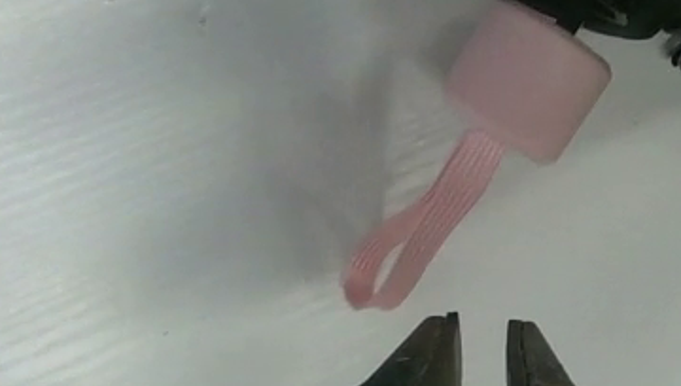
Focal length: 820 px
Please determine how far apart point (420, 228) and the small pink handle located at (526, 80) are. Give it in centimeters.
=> 5.5 cm
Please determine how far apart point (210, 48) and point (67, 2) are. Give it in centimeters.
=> 3.0 cm
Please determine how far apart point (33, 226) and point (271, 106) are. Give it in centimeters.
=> 6.1 cm
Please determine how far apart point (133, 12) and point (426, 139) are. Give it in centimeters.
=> 7.3 cm
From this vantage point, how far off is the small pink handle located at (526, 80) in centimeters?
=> 17.3 cm
